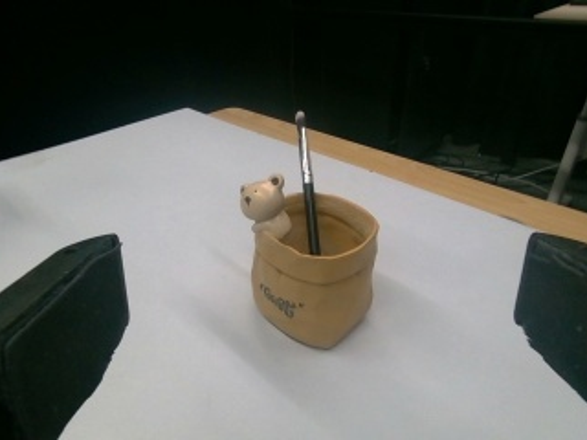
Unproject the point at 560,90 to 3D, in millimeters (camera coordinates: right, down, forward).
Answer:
(1153, -559, 1741)

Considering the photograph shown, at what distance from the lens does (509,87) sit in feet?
6.08

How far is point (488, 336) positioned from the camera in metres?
0.27

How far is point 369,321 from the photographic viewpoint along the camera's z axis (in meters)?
0.28

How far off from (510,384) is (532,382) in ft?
0.04

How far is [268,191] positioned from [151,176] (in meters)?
0.30

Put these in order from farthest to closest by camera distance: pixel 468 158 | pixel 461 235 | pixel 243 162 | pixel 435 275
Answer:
1. pixel 468 158
2. pixel 243 162
3. pixel 461 235
4. pixel 435 275

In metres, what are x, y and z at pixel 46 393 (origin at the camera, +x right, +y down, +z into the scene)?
(-0.039, 0.027, 0.061)

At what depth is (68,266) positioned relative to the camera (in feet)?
0.23

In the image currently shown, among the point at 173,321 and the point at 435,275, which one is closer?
the point at 173,321

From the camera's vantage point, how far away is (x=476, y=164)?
2.00 meters

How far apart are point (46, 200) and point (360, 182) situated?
35.6 cm

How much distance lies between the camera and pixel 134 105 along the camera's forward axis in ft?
3.26

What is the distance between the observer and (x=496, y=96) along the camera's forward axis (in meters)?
1.90

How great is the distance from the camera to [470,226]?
1.241 feet

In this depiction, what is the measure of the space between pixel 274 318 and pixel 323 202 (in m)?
0.09

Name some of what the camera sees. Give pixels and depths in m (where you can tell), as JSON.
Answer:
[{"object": "little pot", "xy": [312, 270], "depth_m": 0.224}, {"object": "brush", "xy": [305, 180]}]

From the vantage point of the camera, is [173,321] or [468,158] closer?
[173,321]
